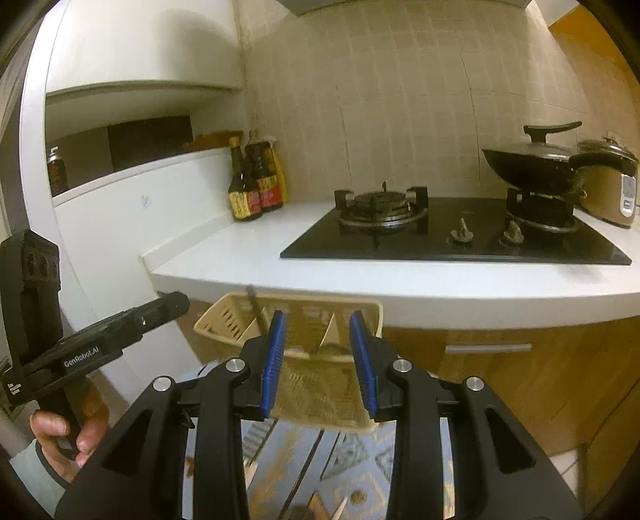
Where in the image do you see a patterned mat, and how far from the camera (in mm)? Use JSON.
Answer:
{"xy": [352, 460], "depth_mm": 198}

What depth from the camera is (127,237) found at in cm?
44.2

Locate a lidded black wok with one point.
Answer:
(535,159)

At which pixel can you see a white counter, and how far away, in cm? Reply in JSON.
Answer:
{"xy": [360, 276], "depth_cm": 33.4}

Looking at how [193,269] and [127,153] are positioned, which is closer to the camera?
[193,269]

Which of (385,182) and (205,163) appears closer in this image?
(205,163)

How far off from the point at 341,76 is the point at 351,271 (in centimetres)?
70.9

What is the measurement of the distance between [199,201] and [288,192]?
37.5 centimetres

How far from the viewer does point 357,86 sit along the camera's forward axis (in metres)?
0.661

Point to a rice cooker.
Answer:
(607,188)

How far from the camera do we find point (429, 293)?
270 mm

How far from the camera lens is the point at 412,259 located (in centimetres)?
35.1

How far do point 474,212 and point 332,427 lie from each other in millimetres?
532

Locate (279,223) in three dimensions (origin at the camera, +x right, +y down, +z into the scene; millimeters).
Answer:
(-105, -99, 659)

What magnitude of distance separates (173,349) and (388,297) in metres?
0.587

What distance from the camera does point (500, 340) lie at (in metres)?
0.264

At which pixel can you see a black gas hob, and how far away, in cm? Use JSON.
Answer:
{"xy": [451, 236], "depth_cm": 37.8}

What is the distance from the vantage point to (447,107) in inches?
23.26

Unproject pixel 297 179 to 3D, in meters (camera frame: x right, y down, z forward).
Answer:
(-0.078, -0.307, 0.892)

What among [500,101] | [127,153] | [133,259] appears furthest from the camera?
[127,153]

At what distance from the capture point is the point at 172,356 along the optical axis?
21.71 inches

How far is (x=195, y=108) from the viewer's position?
0.823m
